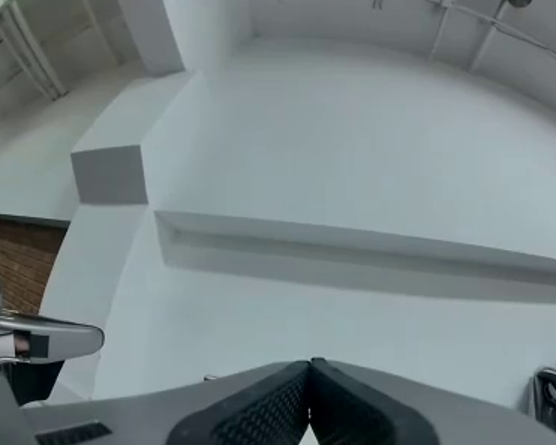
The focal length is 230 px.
If I'm looking through this camera, how far away is the point at column 141, row 116?
A) 3577mm
B) 776mm
C) 1666mm
D) 361mm
Answer: B
If I'm looking through this camera, how far away is the point at column 447, row 138?
A) 822mm
B) 579mm
Answer: A
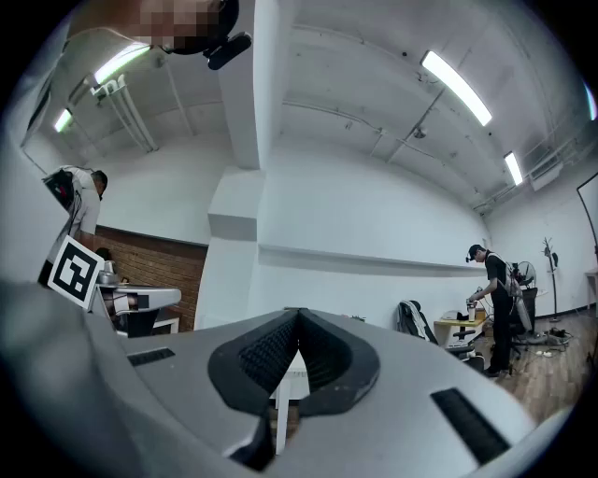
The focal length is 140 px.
If I'm looking through this camera, how far away is the point at column 373, row 284?
A) 1882mm
B) 2711mm
C) 1306mm
Answer: C
If I'm looking through this camera, how far away is the point at column 183, row 186?
A) 2650mm
B) 599mm
C) 1260mm
Answer: C
